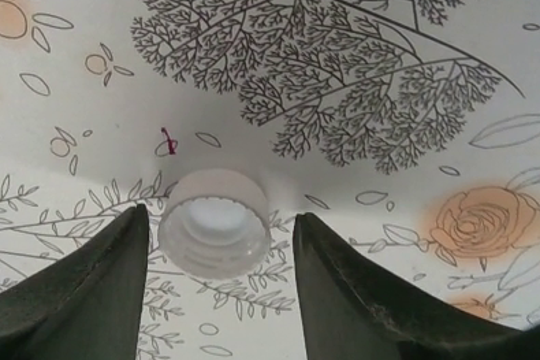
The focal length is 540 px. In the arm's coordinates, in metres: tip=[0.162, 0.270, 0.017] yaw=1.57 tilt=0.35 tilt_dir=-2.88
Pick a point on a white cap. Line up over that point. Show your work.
White cap: at (216, 222)
Going straight down, the gripper lands at: (221, 219)
Error right in the picture: about -0.001 m
Error up in the picture: about -0.002 m
Picture right, in the arm's axes = (cos(yaw), sin(yaw)) = (cos(1.57), sin(1.57)) = (0.001, 1.000)
Picture up, in the arm's axes = (-sin(yaw), cos(yaw)) = (-1.000, 0.001)
Move = error right * picture right + error up * picture up = -0.001 * (0.001, 1.000) + (-0.002) * (-1.000, 0.001) = (0.002, -0.001) m
New position = tip + move = (0.162, 0.270) + (0.002, -0.001) = (0.164, 0.269) m
Distance to move = sqrt(0.002^2 + (-0.001)^2) = 0.002 m
Already lined up (within 0.02 m)? 0.002 < 0.02, so yes
